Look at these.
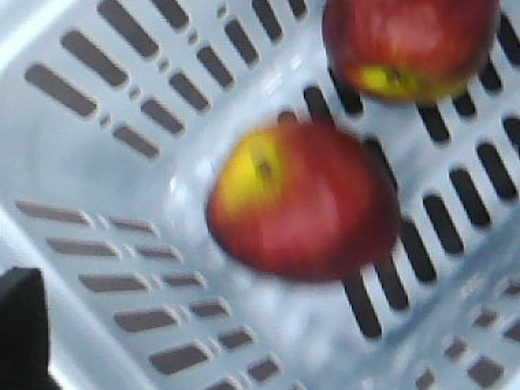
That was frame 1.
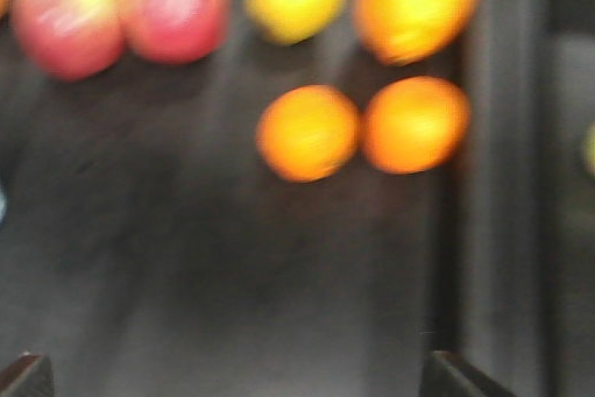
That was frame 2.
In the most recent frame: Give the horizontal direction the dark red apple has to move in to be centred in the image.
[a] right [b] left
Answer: [a] right
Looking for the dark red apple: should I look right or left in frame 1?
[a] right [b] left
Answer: [a] right
